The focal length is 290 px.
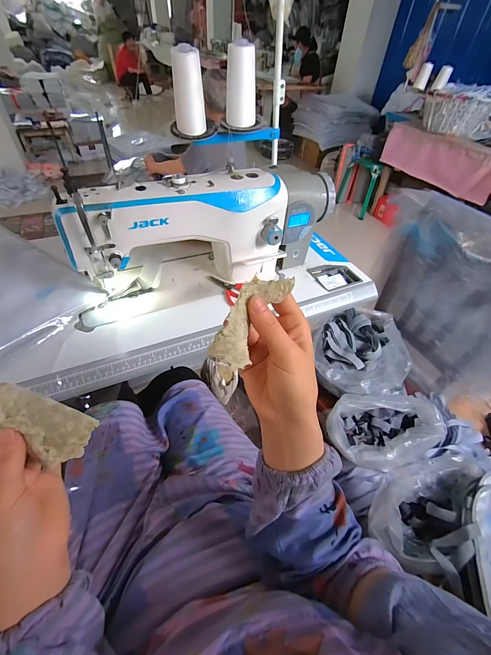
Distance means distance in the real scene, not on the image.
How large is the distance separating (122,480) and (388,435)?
2.193 feet

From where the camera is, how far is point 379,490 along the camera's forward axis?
72.3 centimetres

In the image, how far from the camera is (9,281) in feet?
2.10

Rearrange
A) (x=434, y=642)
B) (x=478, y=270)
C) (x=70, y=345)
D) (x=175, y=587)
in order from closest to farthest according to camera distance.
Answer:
(x=434, y=642)
(x=175, y=587)
(x=70, y=345)
(x=478, y=270)

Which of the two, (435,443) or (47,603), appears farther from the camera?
(435,443)

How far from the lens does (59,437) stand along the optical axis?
0.30m

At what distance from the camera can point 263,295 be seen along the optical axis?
25.5 centimetres

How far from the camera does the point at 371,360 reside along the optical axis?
0.82 metres

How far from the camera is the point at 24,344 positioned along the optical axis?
537mm

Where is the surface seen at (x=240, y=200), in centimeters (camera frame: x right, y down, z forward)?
(-1.0, -25.8, 58.8)

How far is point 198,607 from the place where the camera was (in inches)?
12.03

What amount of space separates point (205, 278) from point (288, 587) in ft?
1.96

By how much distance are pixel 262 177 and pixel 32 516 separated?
2.095 ft

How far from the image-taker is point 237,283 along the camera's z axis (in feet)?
2.33

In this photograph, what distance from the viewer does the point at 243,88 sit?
0.71m

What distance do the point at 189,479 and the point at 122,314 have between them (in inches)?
14.39

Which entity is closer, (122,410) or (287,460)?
(287,460)

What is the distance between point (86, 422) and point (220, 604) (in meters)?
0.23

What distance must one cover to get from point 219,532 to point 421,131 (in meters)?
2.69

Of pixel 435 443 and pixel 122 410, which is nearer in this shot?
pixel 122 410

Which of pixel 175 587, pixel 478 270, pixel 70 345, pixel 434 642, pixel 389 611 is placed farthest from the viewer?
pixel 478 270

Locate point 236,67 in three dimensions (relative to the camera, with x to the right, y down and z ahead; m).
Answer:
(-0.020, -0.617, 0.690)

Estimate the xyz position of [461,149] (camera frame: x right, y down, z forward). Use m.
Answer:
(1.413, -1.163, 1.897)
